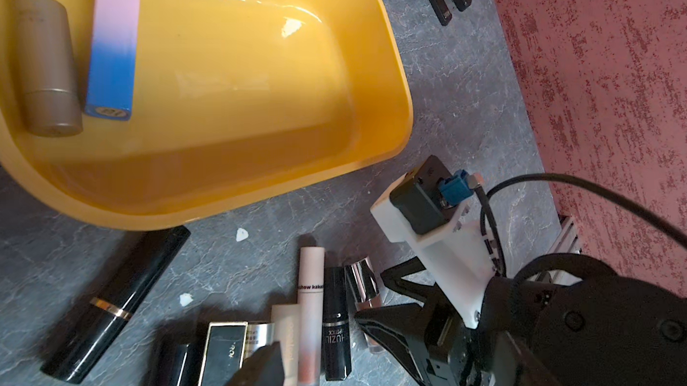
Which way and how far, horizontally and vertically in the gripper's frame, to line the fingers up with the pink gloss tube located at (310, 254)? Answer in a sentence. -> To line the gripper up with the pink gloss tube located at (310, 254) in its own frame, it should move 60 mm to the left and 77 mm down.
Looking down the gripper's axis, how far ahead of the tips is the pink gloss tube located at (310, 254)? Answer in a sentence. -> Projected onto the approach axis, the distance from the fingertips to the pink gloss tube located at (310, 254) comes to 134 mm.
